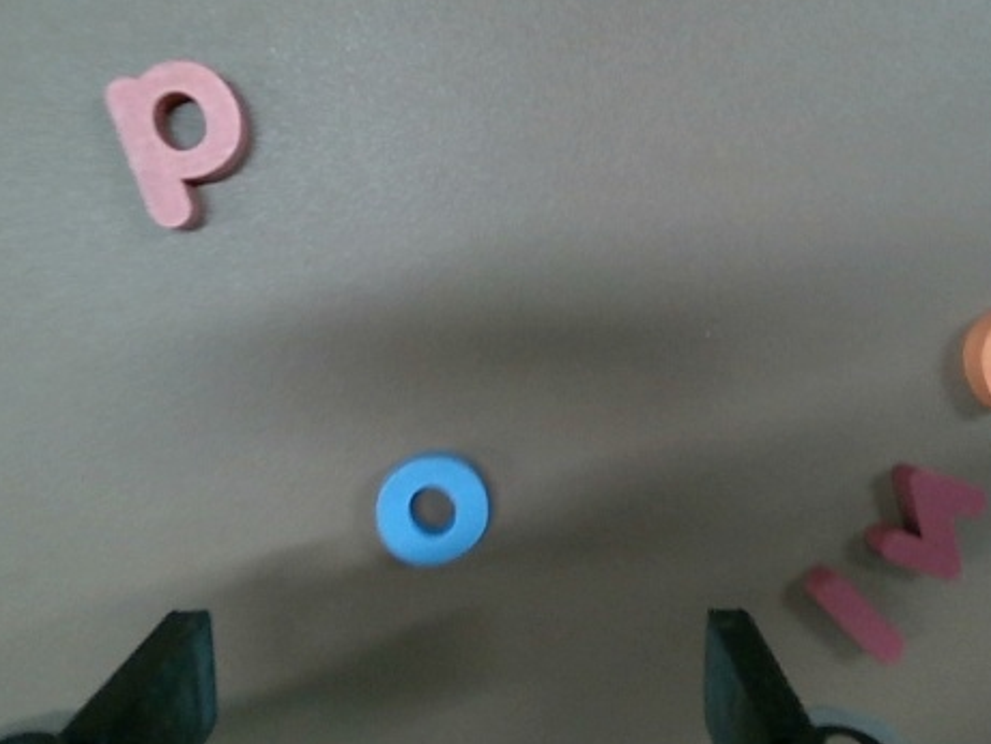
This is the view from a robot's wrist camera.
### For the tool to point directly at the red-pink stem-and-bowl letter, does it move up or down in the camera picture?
up

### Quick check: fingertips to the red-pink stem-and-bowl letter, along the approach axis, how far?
21 millimetres

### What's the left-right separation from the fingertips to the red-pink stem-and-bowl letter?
61 millimetres left

